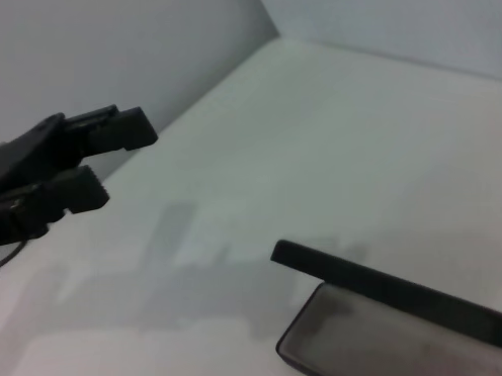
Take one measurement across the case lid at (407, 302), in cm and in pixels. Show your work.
Actual size ~ 1.6 cm
Endpoints: (404, 312), (414, 284)
Size in pixels = sqrt((414 - 404)**2 + (312 - 284)**2) = 30 px
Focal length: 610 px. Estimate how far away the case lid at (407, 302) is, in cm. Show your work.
Depth = focal length * actual size / size in pixels = 610 * 1.6 / 30 = 32.5 cm
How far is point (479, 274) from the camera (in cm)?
41.3
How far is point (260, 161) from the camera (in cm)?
63.5
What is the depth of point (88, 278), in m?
0.62
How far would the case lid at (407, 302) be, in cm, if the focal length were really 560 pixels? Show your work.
Depth = focal length * actual size / size in pixels = 560 * 1.6 / 30 = 29.9 cm
